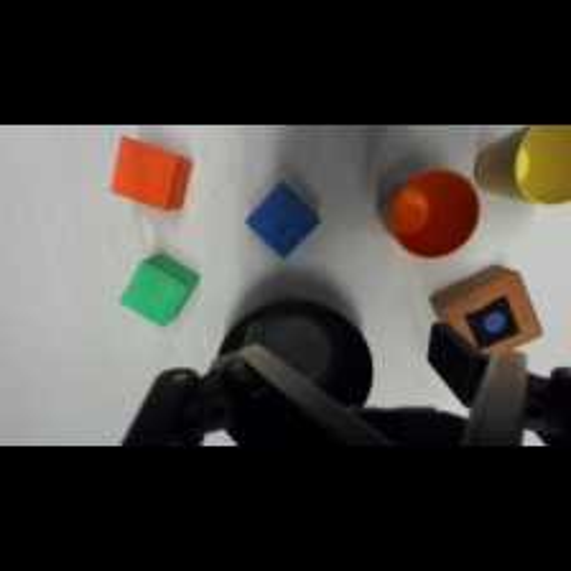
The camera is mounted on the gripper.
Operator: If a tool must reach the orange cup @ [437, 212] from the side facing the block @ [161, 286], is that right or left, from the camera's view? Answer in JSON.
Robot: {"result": "left"}
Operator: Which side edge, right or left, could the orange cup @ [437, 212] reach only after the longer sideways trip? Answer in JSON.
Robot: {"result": "left"}
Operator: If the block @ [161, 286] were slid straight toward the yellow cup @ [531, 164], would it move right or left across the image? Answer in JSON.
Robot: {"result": "right"}
